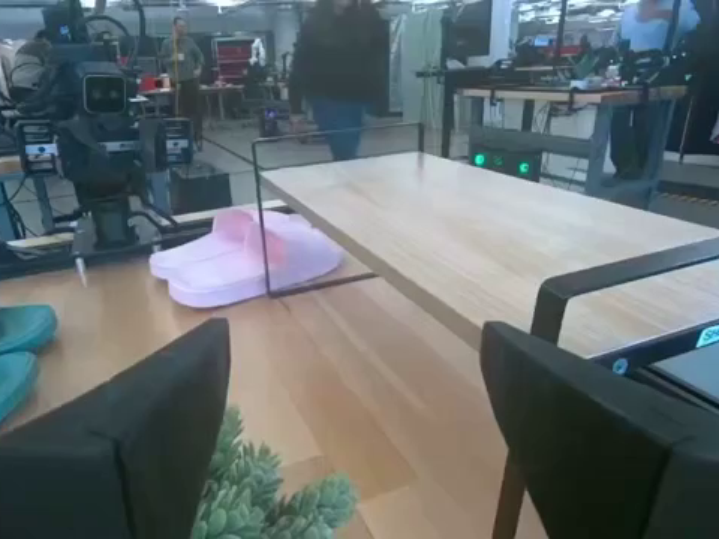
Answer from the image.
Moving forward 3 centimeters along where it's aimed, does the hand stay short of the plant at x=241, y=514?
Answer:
no
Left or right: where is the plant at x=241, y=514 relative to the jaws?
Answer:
left
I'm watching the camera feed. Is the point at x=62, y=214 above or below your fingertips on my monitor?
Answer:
above
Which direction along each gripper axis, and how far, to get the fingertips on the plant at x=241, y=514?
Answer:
3.1 centimeters to the left, 6.3 centimeters down, 1.4 centimeters forward
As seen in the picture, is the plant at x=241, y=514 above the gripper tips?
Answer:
no
